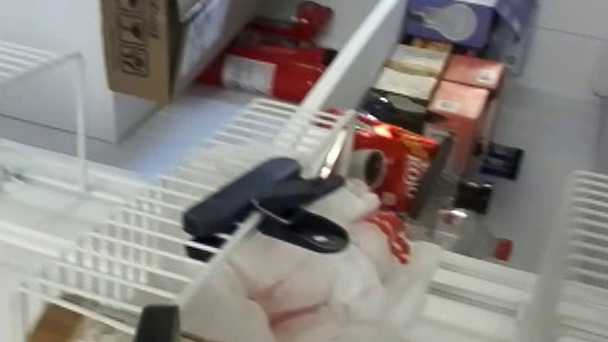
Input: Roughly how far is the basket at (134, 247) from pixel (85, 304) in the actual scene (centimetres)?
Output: 3.4
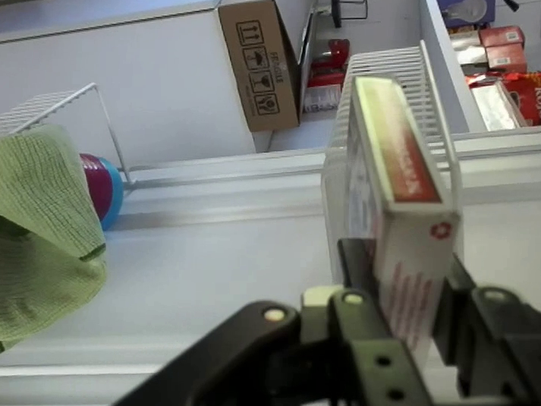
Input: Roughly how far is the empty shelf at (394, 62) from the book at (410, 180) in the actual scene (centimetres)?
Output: 31.1
